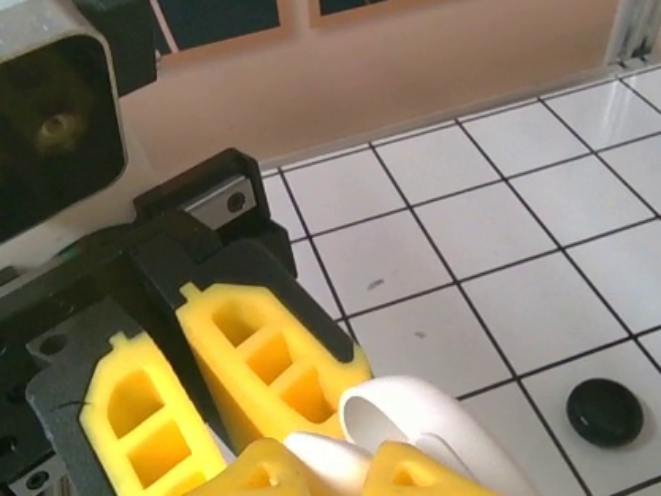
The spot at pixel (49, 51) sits 9.6 cm from the camera.
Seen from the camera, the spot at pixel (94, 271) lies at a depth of 14.2 cm.
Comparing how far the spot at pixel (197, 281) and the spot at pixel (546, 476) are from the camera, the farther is the spot at pixel (546, 476).
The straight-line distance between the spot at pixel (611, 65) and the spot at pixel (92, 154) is 79.2 cm.
